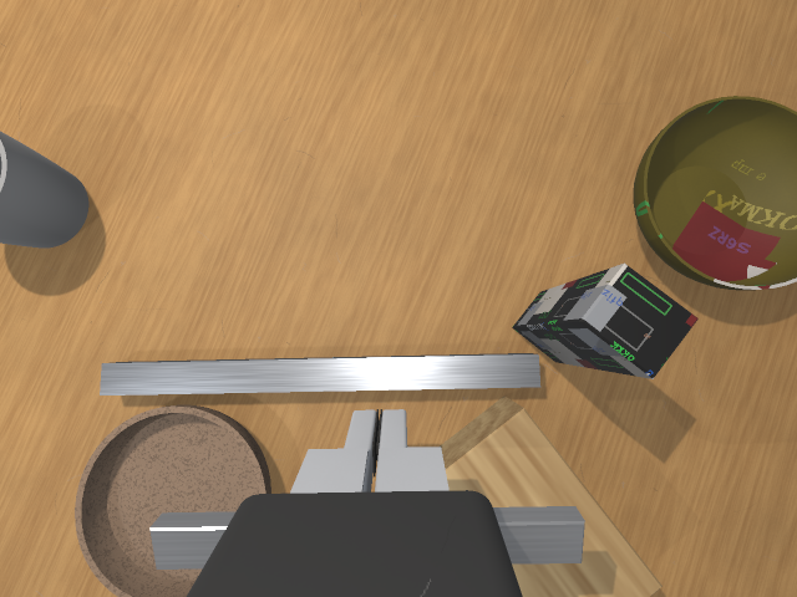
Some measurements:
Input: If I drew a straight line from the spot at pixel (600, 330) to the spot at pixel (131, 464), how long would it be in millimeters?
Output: 222 millimetres
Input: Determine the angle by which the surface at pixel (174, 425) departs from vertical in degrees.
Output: 90 deg
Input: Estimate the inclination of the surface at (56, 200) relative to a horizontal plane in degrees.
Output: 85 deg
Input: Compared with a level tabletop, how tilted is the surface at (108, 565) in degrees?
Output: 84 deg
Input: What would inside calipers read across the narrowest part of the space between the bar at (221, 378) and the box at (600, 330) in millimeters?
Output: 4 millimetres
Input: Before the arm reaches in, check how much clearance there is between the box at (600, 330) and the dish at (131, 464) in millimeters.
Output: 139 millimetres
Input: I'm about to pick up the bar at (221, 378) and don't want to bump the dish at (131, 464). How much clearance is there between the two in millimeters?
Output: 5 millimetres
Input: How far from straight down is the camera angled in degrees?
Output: 6 deg
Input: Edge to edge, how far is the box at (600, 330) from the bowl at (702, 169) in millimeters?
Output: 42 millimetres
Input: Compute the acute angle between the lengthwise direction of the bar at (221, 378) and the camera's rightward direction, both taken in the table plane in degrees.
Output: 1 deg
